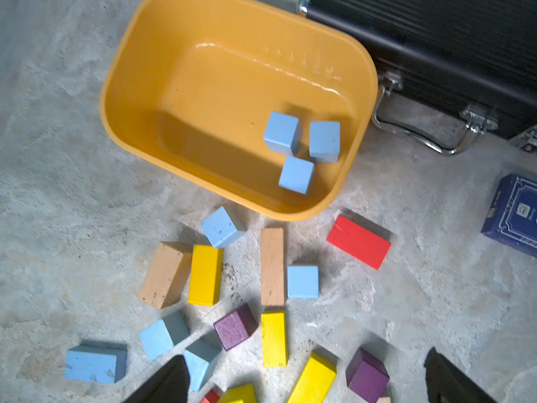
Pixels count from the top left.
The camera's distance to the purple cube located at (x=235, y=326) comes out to 250mm.
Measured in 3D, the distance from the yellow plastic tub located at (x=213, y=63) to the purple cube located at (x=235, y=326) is 276mm.
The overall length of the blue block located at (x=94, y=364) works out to 65mm.
